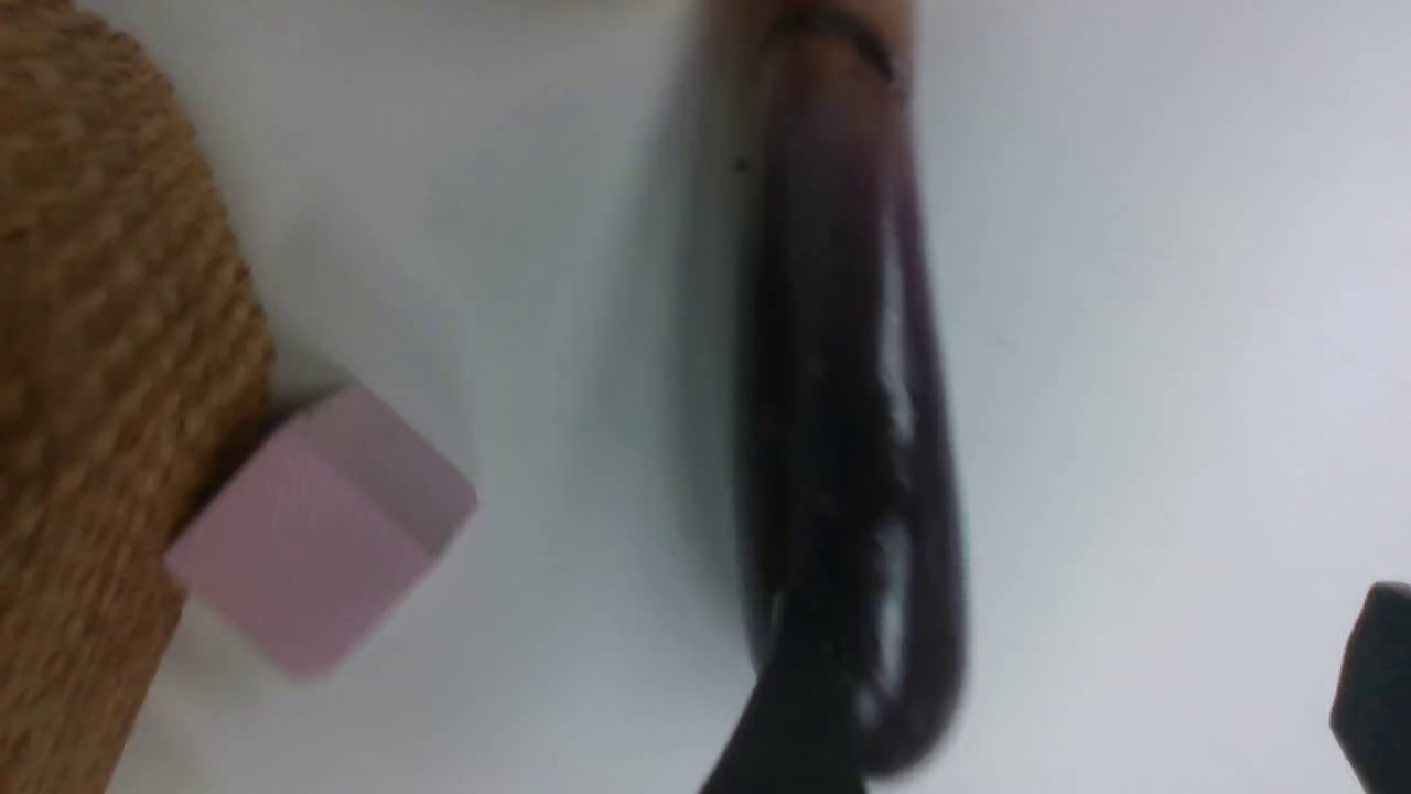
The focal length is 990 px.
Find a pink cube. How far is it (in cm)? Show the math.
Pixel: (319, 530)
Endpoints: (235, 627), (414, 431)
Size in the image = sqrt((414 - 235)**2 + (627 - 431)**2) = 265 px
Physical size ~ 4.8 cm
Distance = focal length * physical size / size in the image = 990 * 4.8 / 265 = 17.9 cm
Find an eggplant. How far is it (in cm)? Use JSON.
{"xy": [848, 418], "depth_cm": 16.8}
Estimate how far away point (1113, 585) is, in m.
0.206
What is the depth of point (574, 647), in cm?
21.1
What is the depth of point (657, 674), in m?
0.211
